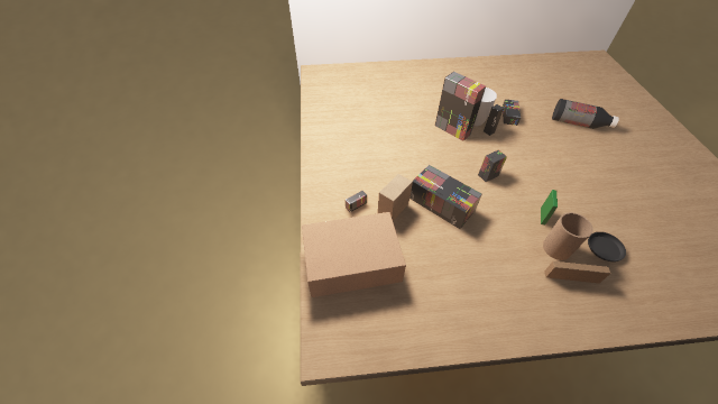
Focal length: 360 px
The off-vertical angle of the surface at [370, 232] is 90 deg.
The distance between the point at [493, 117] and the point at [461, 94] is 12.7 cm.
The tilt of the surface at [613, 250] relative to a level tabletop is 1 deg.
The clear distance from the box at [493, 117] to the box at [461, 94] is 4.0 cm.
